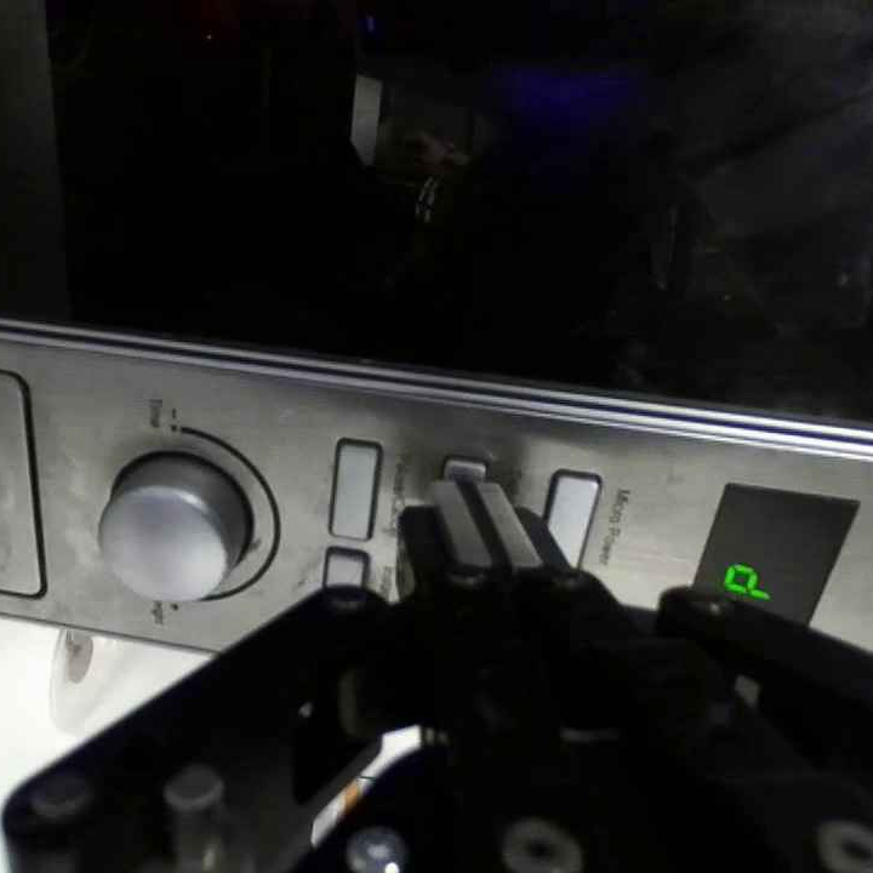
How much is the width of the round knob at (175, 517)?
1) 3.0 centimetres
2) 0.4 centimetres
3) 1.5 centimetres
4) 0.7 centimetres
1
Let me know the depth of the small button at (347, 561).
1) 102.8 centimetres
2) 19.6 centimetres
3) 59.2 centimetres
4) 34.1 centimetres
2
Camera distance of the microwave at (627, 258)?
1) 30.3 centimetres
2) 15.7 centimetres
2
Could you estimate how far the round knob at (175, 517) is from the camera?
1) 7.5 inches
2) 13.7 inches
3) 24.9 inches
1
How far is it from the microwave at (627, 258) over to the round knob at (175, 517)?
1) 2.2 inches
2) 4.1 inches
2
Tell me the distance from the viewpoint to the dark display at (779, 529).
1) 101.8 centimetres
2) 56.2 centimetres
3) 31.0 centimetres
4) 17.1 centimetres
4
